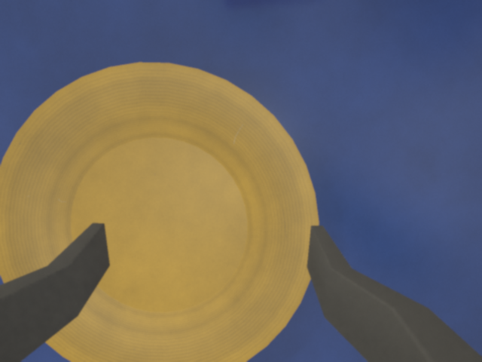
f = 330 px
For the TCP to reach point x=254, y=250, what translation is needed in the TCP frame? Round it.
2 centimetres right, 5 centimetres down and 7 centimetres forward, relative to the hand.
lateral/vertical alignment correction for point x=273, y=256
Round it.
Correction is 3 centimetres right and 5 centimetres down.
Is the target, the plate seen at x=166, y=212, left or right of where the fingers are?
Going by the photo, left.
how far should the hand go to the side and up or down to be in front of point x=297, y=86
Round it.
Translate 5 centimetres right and 5 centimetres up.
